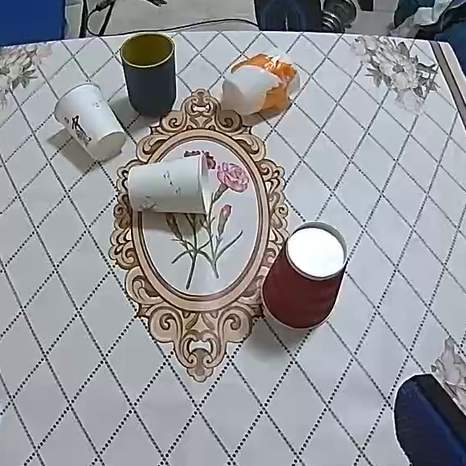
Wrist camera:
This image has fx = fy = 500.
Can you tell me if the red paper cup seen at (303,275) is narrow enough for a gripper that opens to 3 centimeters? No
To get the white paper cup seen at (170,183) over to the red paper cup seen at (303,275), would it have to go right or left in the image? Right
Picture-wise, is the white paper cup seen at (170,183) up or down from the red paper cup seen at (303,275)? Up
